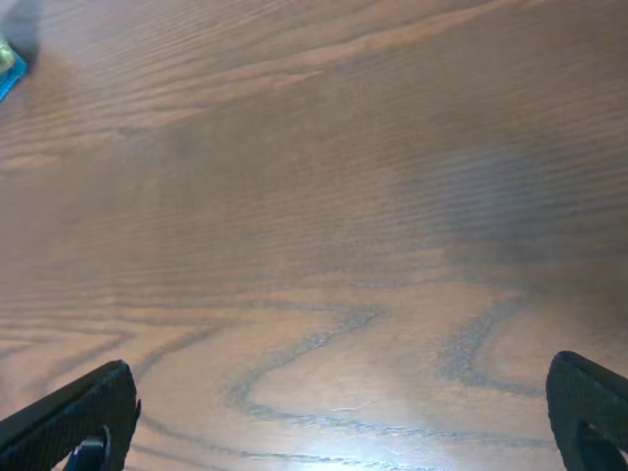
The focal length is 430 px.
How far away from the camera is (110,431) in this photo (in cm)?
8.8

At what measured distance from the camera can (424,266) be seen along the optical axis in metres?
0.244

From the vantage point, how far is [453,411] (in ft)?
0.713

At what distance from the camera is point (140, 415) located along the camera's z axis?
0.302 meters

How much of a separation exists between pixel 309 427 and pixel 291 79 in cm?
24.5

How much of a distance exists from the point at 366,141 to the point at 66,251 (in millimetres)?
285

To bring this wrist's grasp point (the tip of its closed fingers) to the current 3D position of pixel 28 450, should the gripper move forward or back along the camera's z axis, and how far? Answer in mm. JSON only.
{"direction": "back", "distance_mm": 29}

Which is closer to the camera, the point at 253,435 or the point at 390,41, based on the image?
the point at 253,435

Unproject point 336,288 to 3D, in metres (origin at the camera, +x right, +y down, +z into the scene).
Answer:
(0.015, 0.033, 0.264)

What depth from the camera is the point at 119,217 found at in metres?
0.366

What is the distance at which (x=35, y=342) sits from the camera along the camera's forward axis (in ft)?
1.209

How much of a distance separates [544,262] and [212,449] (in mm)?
228

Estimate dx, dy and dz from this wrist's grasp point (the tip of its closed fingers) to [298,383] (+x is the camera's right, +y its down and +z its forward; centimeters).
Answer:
(-1.3, 5.5, 16.3)

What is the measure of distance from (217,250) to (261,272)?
0.042 meters

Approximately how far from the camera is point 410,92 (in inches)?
10.96

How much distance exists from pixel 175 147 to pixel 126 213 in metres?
0.070

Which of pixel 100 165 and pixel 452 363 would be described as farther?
pixel 100 165

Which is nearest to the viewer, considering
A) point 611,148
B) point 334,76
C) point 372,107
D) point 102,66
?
point 611,148

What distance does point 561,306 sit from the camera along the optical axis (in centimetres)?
20.8

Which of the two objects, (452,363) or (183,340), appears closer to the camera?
(452,363)

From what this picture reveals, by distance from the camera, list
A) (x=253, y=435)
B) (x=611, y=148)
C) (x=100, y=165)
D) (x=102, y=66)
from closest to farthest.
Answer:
(x=611, y=148) < (x=253, y=435) < (x=100, y=165) < (x=102, y=66)

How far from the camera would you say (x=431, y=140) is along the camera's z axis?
263 millimetres

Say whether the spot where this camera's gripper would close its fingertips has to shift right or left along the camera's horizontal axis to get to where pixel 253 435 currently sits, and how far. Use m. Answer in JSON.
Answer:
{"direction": "left", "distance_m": 0.041}

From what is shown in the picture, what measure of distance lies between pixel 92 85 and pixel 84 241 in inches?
6.76

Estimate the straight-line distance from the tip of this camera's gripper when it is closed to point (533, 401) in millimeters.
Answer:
157

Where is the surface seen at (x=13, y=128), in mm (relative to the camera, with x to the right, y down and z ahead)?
(-333, -119, 481)

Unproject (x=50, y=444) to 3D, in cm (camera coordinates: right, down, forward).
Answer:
(-4.3, 3.4, 7.1)
